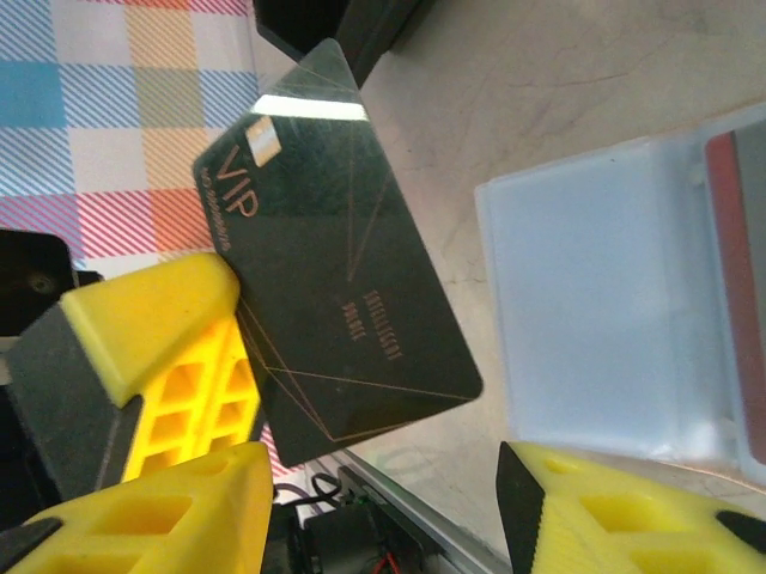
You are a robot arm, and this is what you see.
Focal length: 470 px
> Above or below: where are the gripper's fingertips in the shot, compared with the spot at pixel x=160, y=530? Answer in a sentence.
The gripper's fingertips appear above the spot at pixel x=160, y=530 in the shot.
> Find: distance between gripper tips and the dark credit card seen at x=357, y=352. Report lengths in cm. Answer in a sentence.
Right now, the dark credit card seen at x=357, y=352 is 2.3 cm from the gripper tips.
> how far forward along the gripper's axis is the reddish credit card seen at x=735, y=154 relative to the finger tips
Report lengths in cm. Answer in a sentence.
In the pointing direction, the distance still to close between the jaws and the reddish credit card seen at x=735, y=154 is 5.2 cm.
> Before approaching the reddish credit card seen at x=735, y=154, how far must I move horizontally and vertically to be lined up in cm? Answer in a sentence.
To line the gripper up with the reddish credit card seen at x=735, y=154, it should move 8.8 cm right and 5.1 cm up.
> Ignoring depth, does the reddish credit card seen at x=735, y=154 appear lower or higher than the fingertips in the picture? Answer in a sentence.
In the picture, the reddish credit card seen at x=735, y=154 appears higher than the fingertips.
